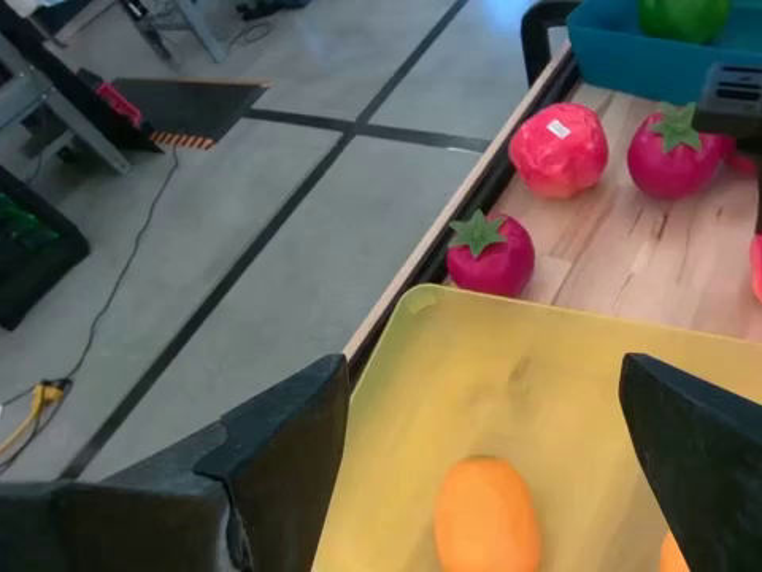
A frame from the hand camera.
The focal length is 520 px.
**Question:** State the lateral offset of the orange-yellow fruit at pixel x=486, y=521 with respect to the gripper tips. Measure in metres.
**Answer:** Right 0.016 metres

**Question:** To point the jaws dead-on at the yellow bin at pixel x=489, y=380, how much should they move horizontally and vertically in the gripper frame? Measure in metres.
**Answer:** Right 0.027 metres; down 0.134 metres

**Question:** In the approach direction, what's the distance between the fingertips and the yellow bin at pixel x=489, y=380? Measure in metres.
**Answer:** 0.234 metres

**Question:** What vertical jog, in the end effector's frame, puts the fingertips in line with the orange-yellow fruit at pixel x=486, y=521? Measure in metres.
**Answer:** Down 0.152 metres

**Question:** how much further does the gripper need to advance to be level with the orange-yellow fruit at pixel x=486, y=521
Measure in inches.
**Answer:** 4.6 inches

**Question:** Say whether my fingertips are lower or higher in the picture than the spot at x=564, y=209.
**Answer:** Lower

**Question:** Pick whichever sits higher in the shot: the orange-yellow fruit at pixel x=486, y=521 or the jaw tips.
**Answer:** The jaw tips

